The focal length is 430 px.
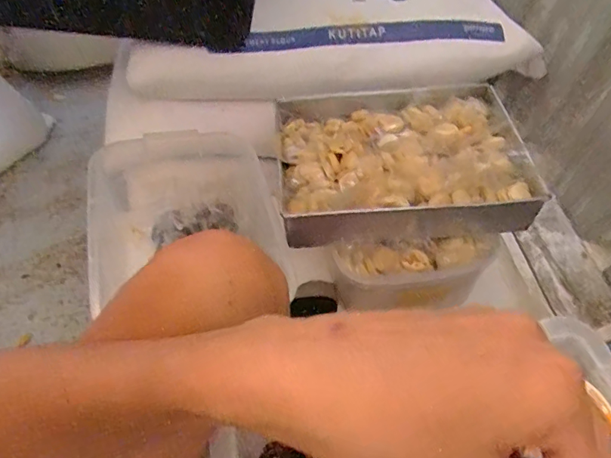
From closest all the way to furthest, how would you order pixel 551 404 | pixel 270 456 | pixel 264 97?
pixel 551 404, pixel 270 456, pixel 264 97

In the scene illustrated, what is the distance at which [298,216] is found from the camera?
21.05 inches

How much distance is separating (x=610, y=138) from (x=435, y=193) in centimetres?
36.4

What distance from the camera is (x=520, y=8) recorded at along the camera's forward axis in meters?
0.84

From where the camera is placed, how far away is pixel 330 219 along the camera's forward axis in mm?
541

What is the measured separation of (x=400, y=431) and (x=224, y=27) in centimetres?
71.8

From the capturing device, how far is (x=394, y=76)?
731 mm

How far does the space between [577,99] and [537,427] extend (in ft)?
2.53

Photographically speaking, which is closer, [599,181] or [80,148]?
[599,181]

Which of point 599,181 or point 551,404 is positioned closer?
point 551,404

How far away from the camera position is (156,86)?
713 mm

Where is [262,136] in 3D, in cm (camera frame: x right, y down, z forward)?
(-7.7, -16.8, 78.4)

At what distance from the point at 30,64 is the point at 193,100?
77.1 cm

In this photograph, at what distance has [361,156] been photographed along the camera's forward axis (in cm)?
59.0

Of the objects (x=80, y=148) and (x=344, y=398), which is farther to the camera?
(x=80, y=148)

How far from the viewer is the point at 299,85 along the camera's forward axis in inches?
28.76

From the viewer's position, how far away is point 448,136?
62.0 cm

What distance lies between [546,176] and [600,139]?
124 millimetres

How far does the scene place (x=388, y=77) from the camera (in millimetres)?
731

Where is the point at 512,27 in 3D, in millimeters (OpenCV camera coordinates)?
(347, -338, 727)

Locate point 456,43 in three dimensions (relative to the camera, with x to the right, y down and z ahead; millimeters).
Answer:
(251, -309, 724)

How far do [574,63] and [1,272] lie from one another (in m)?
1.13

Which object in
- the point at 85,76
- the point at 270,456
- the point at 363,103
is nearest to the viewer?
the point at 270,456
